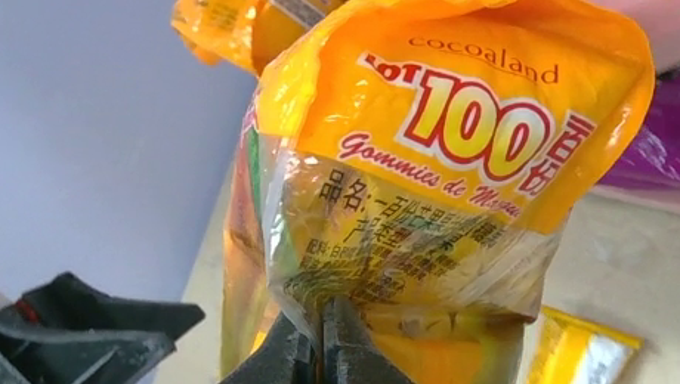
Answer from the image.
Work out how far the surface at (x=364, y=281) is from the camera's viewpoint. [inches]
approximately 5.1 in
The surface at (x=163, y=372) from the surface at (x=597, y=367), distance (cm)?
approximately 65.0 cm
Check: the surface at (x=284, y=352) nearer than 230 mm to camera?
yes
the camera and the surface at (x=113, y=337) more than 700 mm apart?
no
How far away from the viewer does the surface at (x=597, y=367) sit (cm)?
approximately 36.9 cm
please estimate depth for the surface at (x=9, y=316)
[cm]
approximately 39.5 cm
